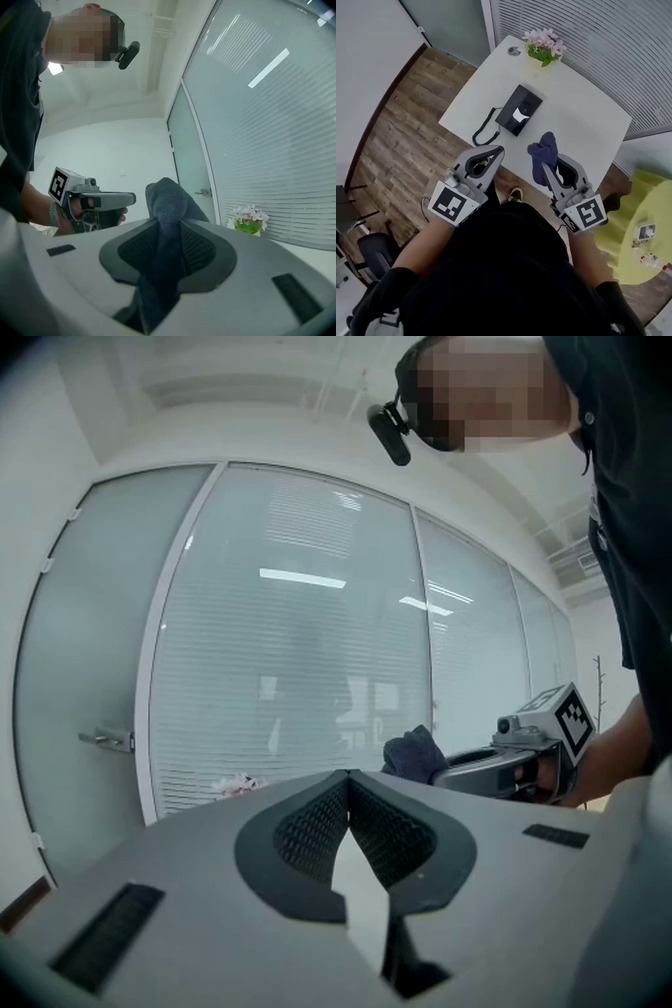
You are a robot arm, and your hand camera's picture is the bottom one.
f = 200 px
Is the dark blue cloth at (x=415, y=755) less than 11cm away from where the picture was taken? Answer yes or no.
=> no
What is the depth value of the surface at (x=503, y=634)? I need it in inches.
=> ~40.2in
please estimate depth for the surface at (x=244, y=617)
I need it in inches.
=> ~24.7in
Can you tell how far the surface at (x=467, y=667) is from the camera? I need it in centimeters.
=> ~87.1cm
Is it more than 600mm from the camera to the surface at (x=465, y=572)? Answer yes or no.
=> yes
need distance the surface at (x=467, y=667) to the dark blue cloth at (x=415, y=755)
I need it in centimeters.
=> ~92.2cm
